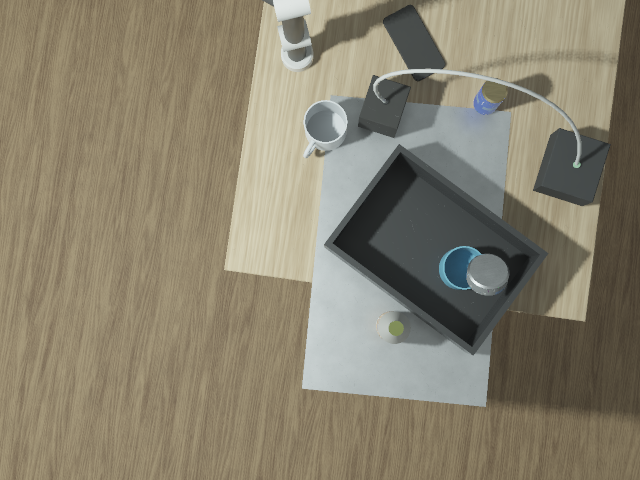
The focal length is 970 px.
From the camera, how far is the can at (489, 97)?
~2.0 m.

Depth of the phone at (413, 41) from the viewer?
~2.1 m.

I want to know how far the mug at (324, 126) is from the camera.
~2.1 m.

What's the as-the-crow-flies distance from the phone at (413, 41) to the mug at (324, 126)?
~0.3 m.

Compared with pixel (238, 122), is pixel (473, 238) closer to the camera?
Yes.

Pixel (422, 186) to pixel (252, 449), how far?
~1.1 m.

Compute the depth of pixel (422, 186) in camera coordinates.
~2.1 m.

